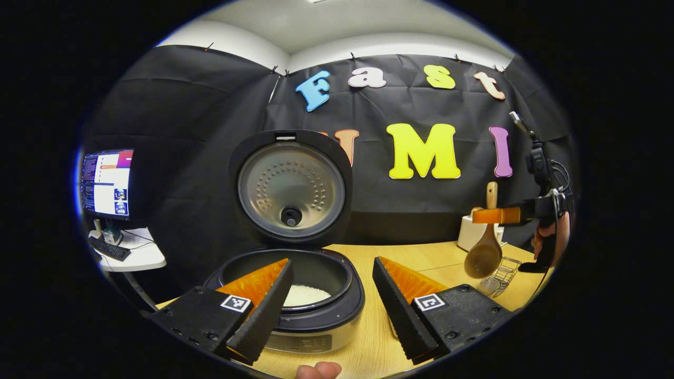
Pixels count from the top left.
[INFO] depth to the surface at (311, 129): 0.89 metres
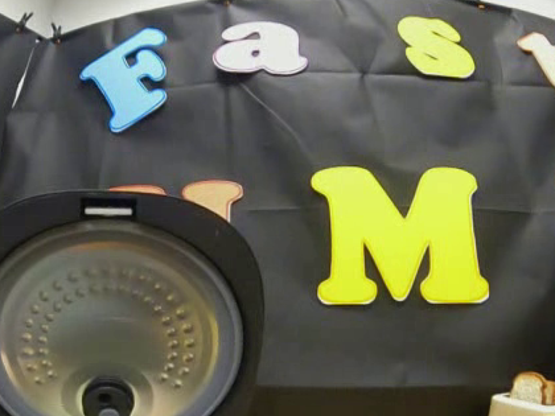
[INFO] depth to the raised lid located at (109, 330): 0.27 metres
